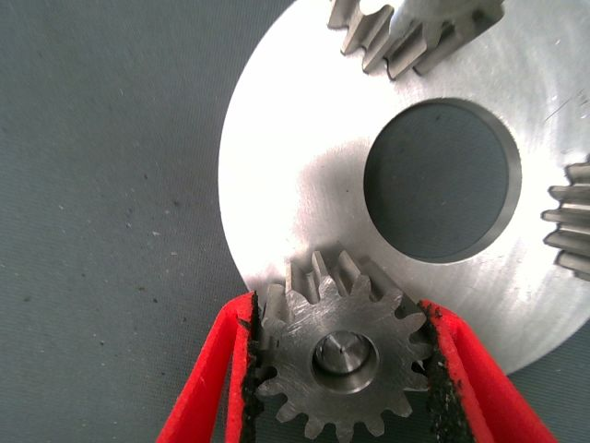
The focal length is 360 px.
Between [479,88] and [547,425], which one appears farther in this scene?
[547,425]

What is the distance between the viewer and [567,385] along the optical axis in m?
0.13

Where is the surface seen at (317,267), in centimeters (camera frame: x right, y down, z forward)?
(0.4, 1.0, 9.1)

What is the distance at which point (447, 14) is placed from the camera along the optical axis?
3.08 inches

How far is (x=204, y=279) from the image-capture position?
0.392ft

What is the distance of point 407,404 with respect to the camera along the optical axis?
0.271 feet

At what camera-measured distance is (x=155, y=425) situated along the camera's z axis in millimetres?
127

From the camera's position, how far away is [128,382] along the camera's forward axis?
0.407 feet

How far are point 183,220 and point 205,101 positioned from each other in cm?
3.8

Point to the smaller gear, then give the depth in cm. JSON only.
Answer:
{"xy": [339, 349], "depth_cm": 8.6}

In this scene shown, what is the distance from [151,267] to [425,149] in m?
0.10

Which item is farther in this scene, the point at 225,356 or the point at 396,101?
the point at 396,101

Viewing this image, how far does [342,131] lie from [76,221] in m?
0.09

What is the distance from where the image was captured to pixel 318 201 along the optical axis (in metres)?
0.11

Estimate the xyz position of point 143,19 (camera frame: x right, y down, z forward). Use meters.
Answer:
(-0.048, -0.062, 0.108)

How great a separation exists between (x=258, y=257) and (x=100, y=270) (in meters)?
0.05

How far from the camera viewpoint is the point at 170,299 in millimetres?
120

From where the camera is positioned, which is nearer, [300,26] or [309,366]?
[309,366]
